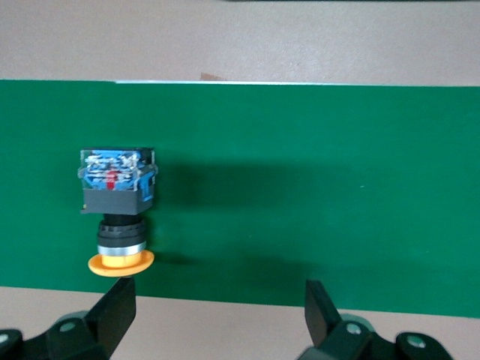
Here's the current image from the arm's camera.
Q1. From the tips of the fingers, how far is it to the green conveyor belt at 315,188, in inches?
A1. 3.2 inches

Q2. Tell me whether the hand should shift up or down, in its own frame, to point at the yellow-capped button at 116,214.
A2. up

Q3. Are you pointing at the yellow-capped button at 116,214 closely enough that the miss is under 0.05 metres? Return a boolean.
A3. false

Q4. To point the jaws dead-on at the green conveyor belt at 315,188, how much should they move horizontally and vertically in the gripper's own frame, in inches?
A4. right 2.3 inches, up 2.1 inches

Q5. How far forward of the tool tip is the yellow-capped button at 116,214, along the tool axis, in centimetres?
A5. 0.6 centimetres

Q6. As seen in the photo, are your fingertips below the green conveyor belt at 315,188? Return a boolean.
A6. true

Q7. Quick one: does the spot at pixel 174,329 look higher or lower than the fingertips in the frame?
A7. lower

